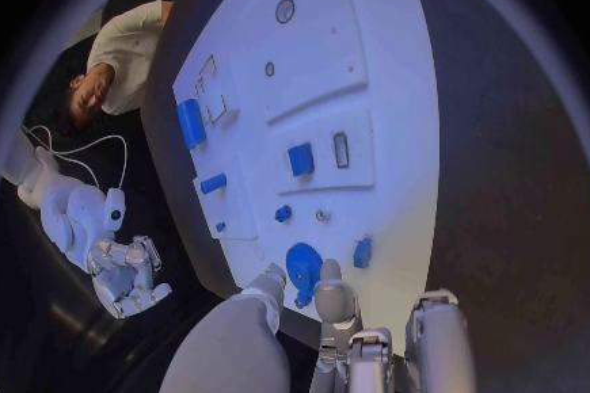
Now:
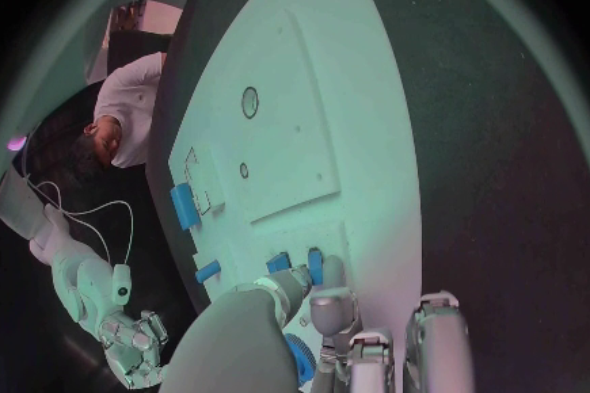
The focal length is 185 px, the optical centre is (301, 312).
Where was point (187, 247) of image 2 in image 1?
[186, 173]
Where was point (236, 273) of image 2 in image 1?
[244, 186]
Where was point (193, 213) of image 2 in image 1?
[199, 128]
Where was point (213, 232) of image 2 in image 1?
[221, 144]
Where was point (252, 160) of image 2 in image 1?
[280, 60]
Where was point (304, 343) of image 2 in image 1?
[315, 250]
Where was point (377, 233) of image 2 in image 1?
[402, 122]
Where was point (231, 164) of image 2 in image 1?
[254, 67]
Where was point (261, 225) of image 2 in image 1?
[280, 123]
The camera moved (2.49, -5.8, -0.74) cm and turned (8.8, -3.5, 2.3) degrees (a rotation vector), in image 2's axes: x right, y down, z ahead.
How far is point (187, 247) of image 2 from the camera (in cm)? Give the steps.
Match in image 1: (186, 173)
Lens distortion: too large to triangulate
Depth ≈ 39.2 cm
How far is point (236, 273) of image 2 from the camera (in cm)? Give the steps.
Match in image 1: (244, 186)
Lens distortion: too large to triangulate
Depth ≈ 26.3 cm
